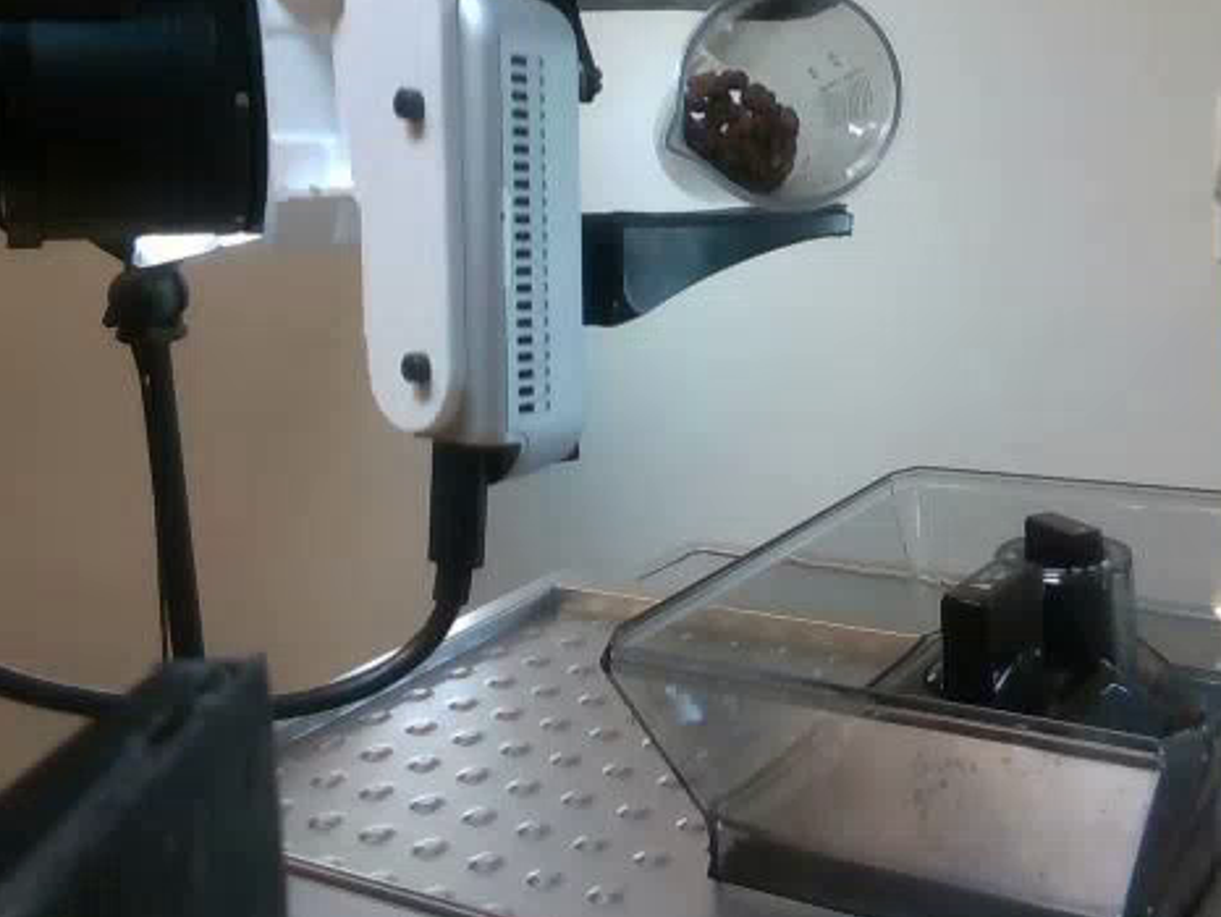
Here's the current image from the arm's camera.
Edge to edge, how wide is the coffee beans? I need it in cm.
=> roughly 3.0 cm
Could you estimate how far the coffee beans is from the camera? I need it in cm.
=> Somewhere near 37.6 cm.
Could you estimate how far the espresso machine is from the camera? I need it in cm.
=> 44.7 cm or so.
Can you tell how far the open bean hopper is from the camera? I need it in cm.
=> I'd say 33.7 cm.
